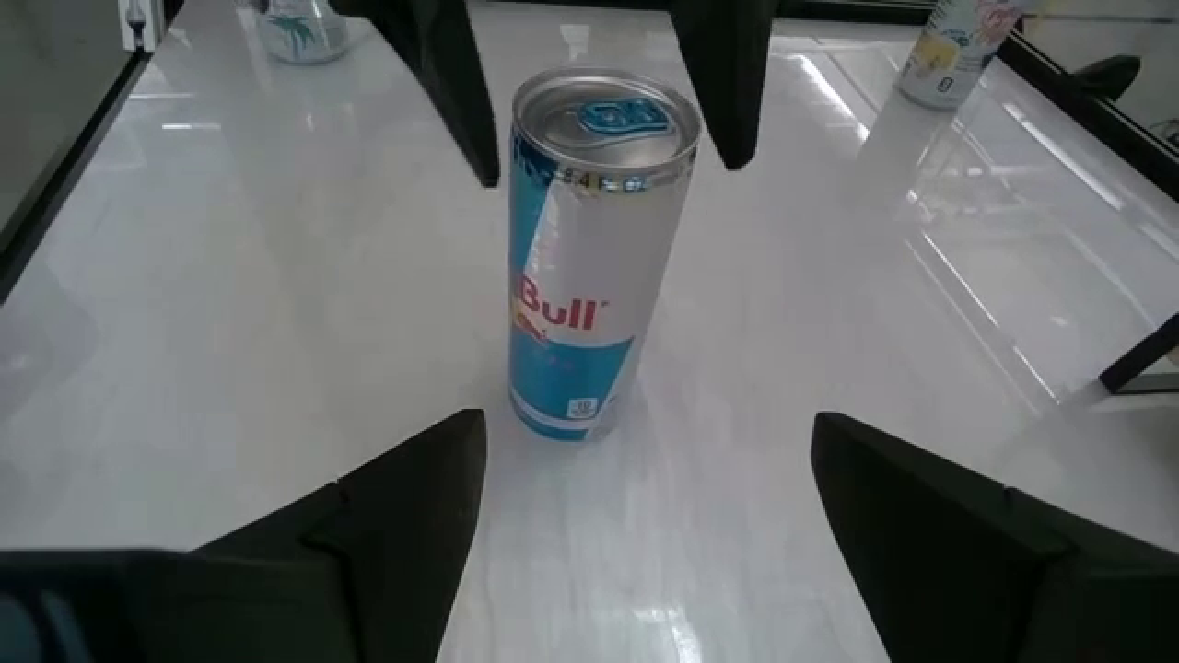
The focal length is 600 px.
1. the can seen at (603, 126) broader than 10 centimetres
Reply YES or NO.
NO.
